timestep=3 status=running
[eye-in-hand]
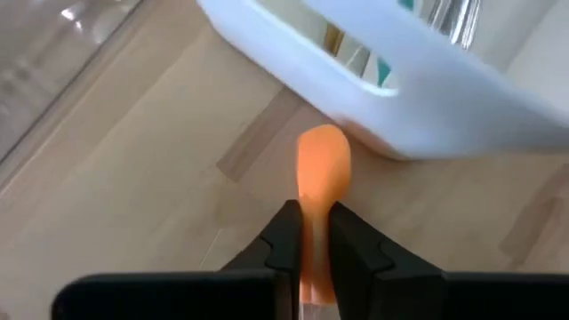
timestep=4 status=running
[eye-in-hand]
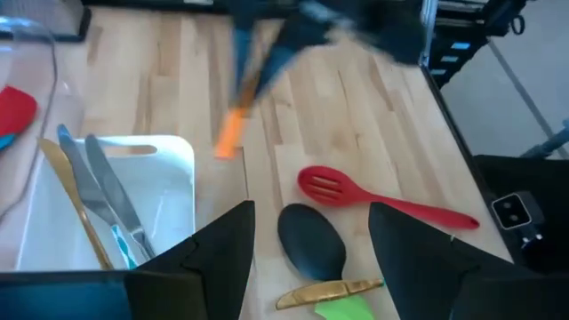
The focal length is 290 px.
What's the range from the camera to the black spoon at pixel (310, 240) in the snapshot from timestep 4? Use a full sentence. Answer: The picture puts the black spoon at pixel (310, 240) in the snapshot from timestep 4 at a depth of 34.1 centimeters.
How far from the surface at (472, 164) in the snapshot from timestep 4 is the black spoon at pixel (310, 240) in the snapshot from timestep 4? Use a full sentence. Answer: The actual distance between the black spoon at pixel (310, 240) in the snapshot from timestep 4 and the surface at (472, 164) in the snapshot from timestep 4 is close to 32.5 centimeters.
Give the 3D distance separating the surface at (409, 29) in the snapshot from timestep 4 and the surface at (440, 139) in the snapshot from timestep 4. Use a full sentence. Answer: The direct distance between the surface at (409, 29) in the snapshot from timestep 4 and the surface at (440, 139) in the snapshot from timestep 4 works out to 38.0 centimeters.
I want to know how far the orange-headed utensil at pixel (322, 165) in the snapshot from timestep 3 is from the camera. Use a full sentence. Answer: The orange-headed utensil at pixel (322, 165) in the snapshot from timestep 3 sits 9.6 centimeters from the camera.
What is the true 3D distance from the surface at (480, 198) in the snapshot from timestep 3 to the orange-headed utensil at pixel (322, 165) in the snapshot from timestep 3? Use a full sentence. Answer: The distance from the surface at (480, 198) in the snapshot from timestep 3 to the orange-headed utensil at pixel (322, 165) in the snapshot from timestep 3 is 6.6 centimeters.
